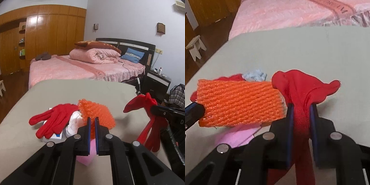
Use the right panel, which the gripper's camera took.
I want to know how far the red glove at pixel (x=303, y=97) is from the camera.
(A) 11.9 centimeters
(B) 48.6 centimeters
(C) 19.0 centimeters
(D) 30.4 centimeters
A
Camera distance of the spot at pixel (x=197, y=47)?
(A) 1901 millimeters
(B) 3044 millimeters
A
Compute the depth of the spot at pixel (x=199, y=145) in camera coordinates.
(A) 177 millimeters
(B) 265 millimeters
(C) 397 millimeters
B
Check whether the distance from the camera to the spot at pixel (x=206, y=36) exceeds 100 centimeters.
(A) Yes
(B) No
A
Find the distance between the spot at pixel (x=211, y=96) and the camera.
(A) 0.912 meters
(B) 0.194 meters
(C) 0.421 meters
B
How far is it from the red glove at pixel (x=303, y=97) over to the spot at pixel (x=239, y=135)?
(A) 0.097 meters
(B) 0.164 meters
B
